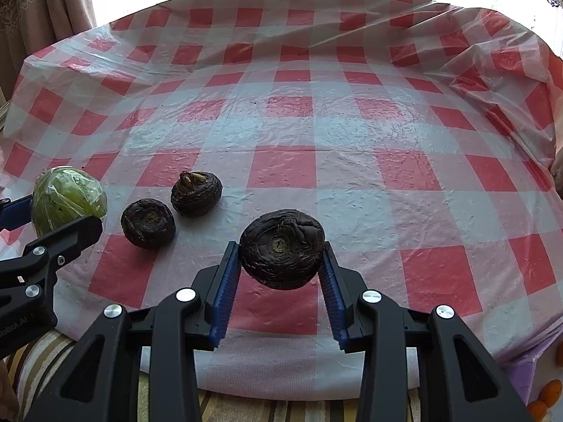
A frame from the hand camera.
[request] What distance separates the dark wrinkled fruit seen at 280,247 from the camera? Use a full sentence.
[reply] The dark wrinkled fruit seen at 280,247 appears at a camera distance of 4.3 inches.
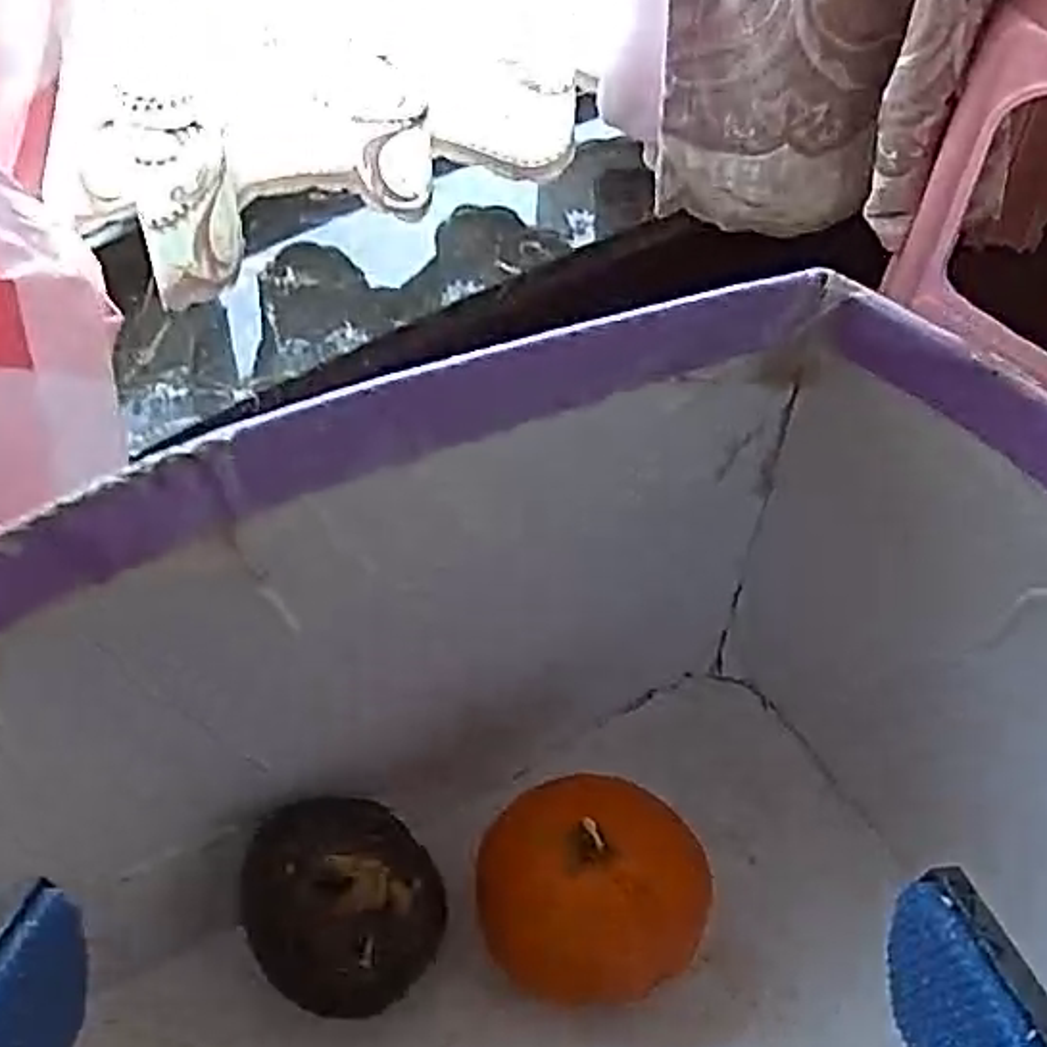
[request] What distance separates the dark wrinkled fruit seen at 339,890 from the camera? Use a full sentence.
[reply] The dark wrinkled fruit seen at 339,890 appears at a camera distance of 8.3 inches.
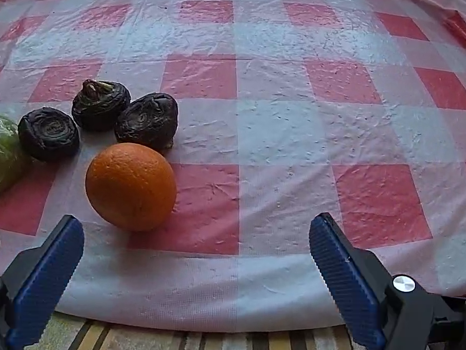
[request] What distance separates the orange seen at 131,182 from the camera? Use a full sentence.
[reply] The orange seen at 131,182 appears at a camera distance of 5.3 inches.
